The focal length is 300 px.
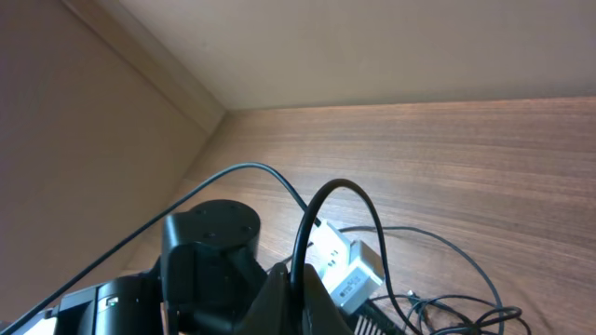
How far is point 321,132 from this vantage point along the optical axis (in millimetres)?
713

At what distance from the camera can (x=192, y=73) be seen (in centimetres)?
91.6

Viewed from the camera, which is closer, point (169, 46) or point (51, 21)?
point (51, 21)

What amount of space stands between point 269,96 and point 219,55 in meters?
0.169

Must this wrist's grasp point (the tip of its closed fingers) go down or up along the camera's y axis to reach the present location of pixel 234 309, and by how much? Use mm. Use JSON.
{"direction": "down", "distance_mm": 74}

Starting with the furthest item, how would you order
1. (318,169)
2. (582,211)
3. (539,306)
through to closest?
(318,169)
(582,211)
(539,306)

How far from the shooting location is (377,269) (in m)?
0.219

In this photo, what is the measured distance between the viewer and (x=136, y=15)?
773 millimetres

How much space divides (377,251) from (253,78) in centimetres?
55.2

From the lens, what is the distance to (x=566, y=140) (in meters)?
0.415

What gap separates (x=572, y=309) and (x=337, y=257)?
0.964 ft

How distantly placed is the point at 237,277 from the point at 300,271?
14.5 centimetres

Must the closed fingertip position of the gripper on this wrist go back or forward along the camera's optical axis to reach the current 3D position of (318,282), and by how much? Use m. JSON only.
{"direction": "back", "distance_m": 0.017}

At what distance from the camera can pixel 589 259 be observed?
33.5 cm

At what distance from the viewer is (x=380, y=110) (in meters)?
0.647

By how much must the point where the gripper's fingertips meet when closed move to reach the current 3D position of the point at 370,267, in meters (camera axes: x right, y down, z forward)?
(0.053, 0.036, 0.116)

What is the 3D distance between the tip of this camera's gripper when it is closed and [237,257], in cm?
12.3

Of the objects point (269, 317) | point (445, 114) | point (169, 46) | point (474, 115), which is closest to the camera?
point (269, 317)

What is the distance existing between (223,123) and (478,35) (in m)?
0.778

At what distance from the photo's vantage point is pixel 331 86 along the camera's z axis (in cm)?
69.4

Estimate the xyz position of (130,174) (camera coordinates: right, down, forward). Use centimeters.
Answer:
(-46.1, 2.2, 84.4)

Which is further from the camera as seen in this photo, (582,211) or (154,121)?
(154,121)

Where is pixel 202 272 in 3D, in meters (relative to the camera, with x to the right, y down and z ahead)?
(-0.064, 0.073, 0.209)

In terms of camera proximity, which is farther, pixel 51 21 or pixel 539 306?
pixel 51 21

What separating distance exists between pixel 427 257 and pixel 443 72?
12.56 inches

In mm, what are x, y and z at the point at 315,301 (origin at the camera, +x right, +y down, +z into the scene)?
(5, 30, 67)

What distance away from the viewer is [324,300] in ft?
0.225
